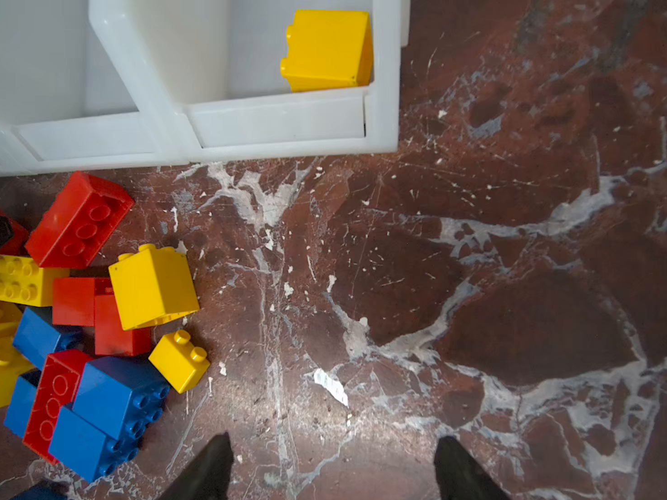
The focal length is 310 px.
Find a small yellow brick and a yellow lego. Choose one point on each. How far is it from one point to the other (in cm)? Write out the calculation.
Small yellow brick: at (181, 361), depth ~ 19.5 cm
Yellow lego: at (150, 276), depth ~ 18.1 cm
Offset across the image ~ 5.2 cm
Depth offset = 19.5 - 18.1 = 1.4 cm
Total distance = sqrt(offset across the image**2 + depth offset**2) = sqrt(5.2**2 + 1.4**2) = 5.4 cm
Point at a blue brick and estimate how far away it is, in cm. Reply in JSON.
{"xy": [41, 339], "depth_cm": 22.4}
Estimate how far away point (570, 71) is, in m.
0.158
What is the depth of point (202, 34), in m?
0.174
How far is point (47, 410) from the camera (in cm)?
21.4
